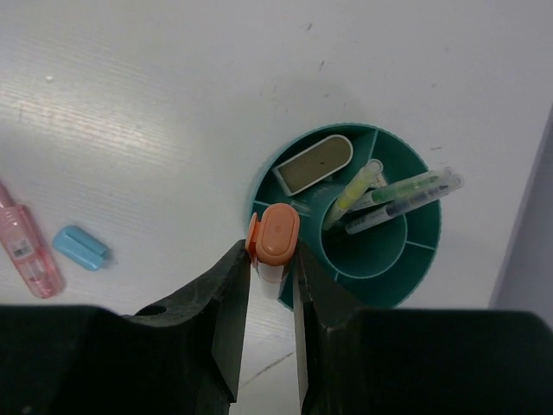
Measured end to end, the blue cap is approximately 45 mm.
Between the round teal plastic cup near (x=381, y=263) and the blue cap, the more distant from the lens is the blue cap.
